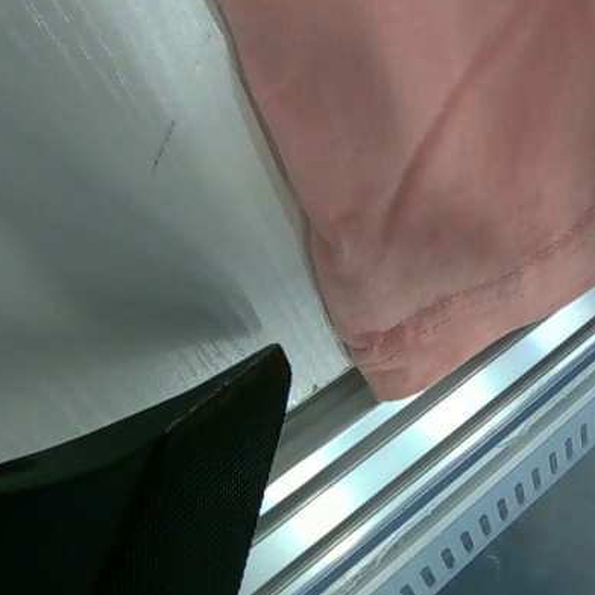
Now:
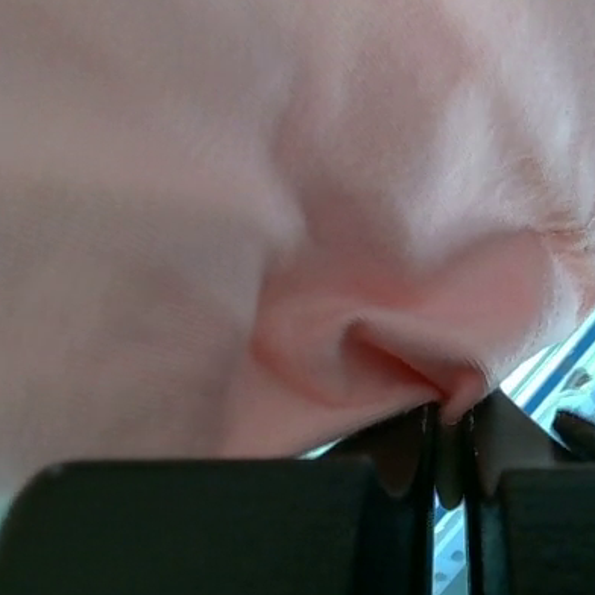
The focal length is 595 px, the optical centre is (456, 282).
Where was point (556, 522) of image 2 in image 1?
on the gripper
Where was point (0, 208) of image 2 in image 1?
out of view
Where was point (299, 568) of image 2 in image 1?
on the gripper
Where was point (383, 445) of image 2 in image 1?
on the gripper
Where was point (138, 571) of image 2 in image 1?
on the gripper
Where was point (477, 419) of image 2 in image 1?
on the gripper
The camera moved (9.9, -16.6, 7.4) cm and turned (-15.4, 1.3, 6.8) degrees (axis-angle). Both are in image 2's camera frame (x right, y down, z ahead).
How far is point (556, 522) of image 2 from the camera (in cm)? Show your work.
Match in image 1: it moves with the camera, so can't triangulate
Estimated depth ~ 3.2 cm
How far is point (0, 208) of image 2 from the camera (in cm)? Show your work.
Match in image 1: out of view, so can't triangulate
Estimated depth ~ 6.4 cm
